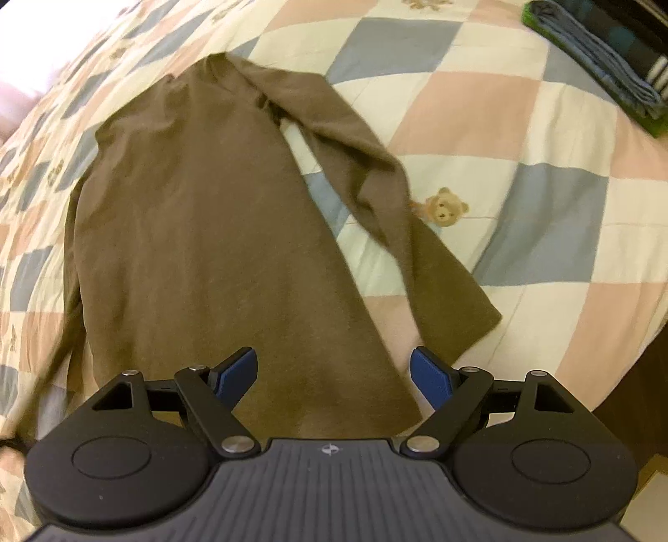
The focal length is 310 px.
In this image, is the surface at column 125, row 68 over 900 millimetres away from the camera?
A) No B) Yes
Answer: A
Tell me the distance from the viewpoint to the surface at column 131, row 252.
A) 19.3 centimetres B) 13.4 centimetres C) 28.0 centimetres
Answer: C
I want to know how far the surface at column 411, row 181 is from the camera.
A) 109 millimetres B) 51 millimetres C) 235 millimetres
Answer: C
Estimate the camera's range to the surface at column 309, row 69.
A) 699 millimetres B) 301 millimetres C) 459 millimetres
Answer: B
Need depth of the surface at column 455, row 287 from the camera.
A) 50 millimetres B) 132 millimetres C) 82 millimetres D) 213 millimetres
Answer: D
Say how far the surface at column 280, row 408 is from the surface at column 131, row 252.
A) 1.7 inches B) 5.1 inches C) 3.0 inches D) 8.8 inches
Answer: D
